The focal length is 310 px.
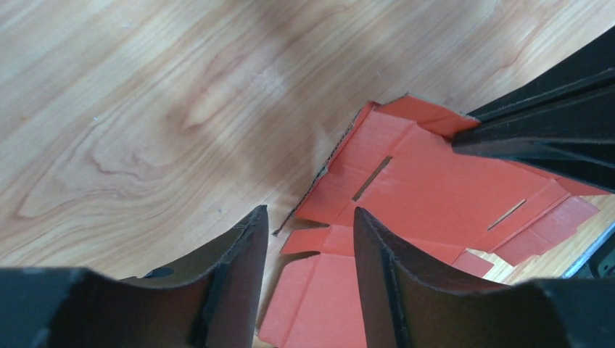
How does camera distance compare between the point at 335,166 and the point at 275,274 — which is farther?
the point at 275,274

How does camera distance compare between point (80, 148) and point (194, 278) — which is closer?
point (194, 278)

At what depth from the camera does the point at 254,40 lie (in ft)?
0.518

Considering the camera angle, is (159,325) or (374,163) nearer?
(159,325)

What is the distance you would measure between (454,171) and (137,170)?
16.7 centimetres

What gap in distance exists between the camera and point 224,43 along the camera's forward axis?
153 millimetres

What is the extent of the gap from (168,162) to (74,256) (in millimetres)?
67

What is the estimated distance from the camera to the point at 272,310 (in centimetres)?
20.3

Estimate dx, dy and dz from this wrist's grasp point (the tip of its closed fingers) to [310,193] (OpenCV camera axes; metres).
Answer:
(0.000, -0.009, 0.022)

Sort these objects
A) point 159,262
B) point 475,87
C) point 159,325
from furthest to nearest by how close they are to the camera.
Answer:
1. point 475,87
2. point 159,262
3. point 159,325

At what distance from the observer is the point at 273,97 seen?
6.66 inches

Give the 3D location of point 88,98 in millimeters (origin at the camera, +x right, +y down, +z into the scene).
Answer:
(-101, -35, 140)

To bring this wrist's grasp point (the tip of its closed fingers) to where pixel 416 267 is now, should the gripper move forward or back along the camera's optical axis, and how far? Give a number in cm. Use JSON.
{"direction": "back", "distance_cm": 6.8}

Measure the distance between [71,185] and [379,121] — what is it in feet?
0.482

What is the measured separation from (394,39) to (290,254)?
0.143 metres

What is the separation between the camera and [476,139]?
135mm

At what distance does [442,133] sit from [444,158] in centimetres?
2.1

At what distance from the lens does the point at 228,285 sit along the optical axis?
0.256 ft

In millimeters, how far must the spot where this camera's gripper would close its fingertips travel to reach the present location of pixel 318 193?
22

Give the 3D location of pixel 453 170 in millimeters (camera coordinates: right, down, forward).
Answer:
(78, -3, 173)

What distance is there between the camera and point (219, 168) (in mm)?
170

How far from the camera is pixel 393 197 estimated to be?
0.590 ft

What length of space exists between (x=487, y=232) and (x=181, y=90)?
0.223 metres

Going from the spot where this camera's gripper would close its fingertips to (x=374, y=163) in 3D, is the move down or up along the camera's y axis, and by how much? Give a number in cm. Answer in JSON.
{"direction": "up", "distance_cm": 2.4}

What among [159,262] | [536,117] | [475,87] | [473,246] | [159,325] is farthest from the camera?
[473,246]

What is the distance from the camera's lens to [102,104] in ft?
0.467

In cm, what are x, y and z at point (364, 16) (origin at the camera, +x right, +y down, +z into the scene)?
(2.9, -9.0, 17.4)
